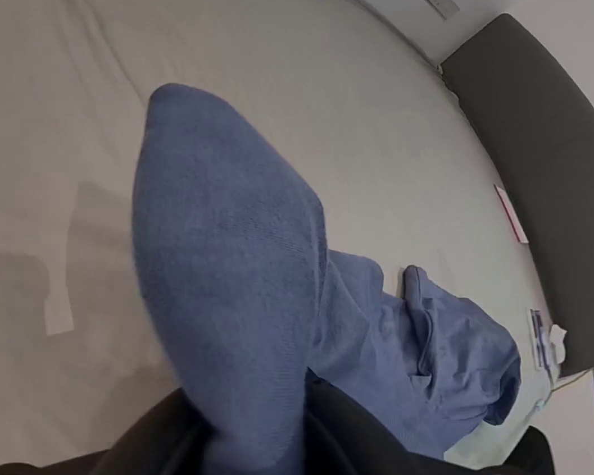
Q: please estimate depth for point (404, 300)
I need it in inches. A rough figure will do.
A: 11 in
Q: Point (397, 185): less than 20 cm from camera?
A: nope
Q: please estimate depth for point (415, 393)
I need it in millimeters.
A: 242 mm
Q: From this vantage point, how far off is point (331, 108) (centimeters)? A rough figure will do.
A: 37 cm
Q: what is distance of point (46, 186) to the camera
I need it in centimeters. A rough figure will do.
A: 14 cm
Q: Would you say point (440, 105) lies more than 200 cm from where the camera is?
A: nope
